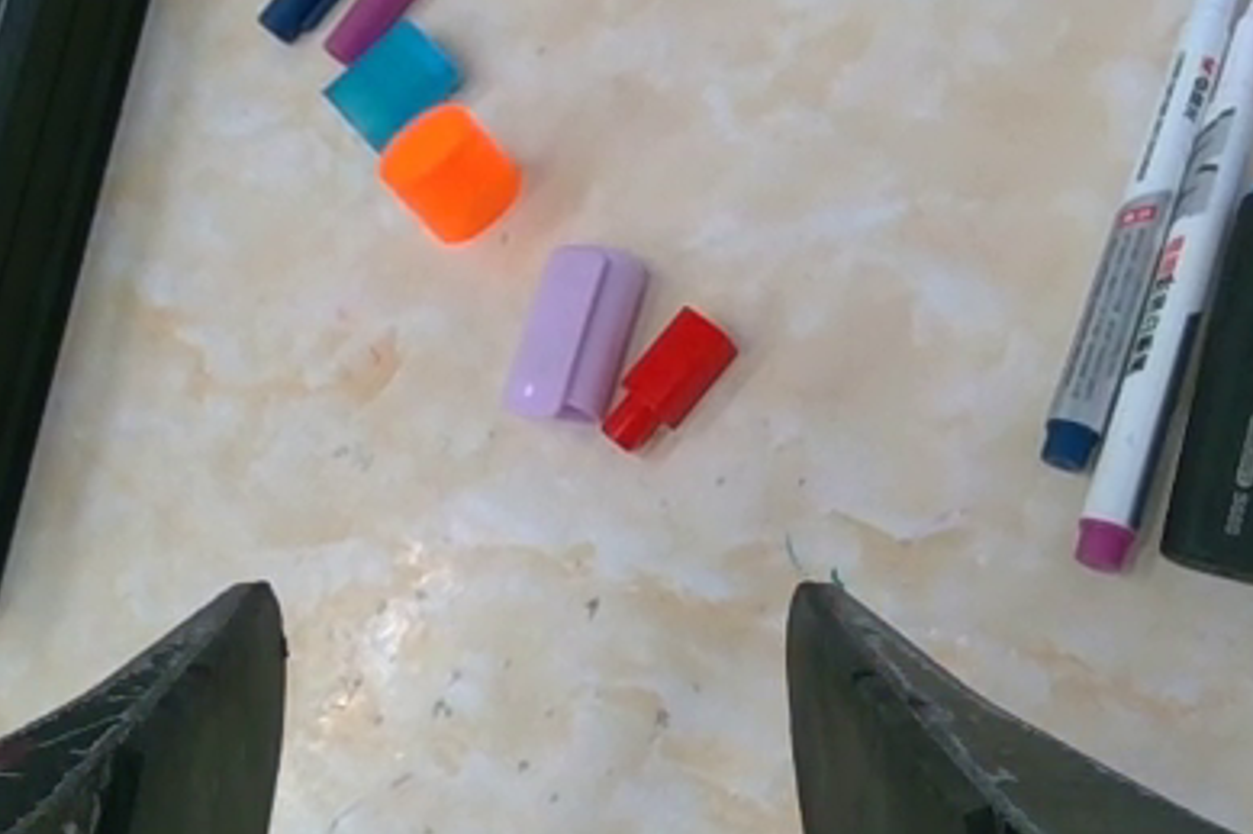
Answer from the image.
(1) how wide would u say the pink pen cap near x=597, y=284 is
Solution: roughly 0.023 metres
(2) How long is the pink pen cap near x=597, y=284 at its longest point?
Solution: roughly 0.041 metres
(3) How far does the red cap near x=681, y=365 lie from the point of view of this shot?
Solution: roughly 0.305 metres
